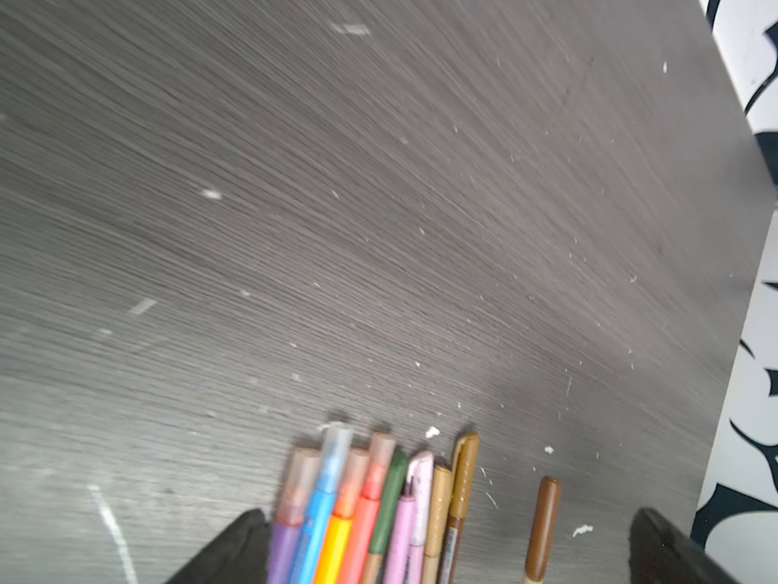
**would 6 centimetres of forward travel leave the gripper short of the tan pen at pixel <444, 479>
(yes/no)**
yes

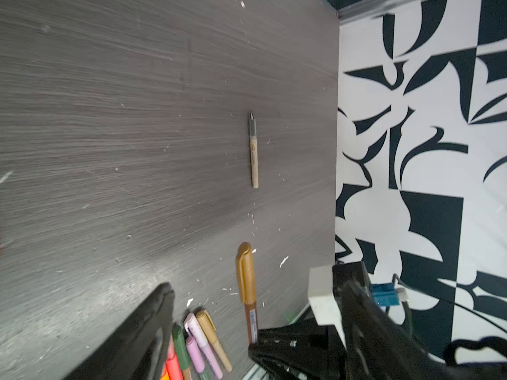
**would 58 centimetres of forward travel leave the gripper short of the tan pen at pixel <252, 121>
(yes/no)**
no

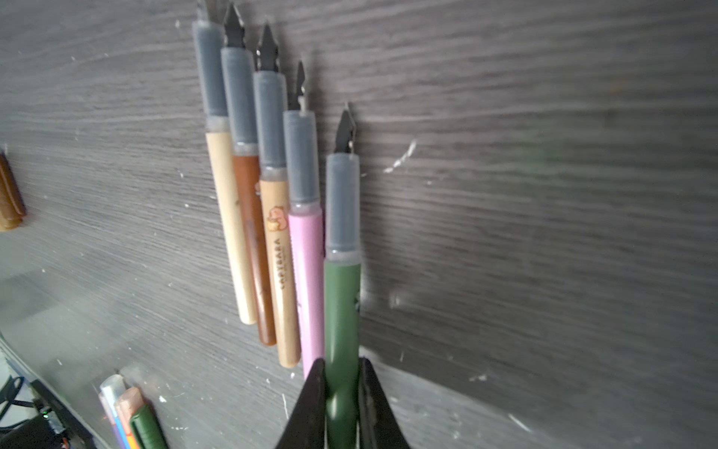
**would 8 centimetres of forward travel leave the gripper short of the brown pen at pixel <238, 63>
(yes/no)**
no

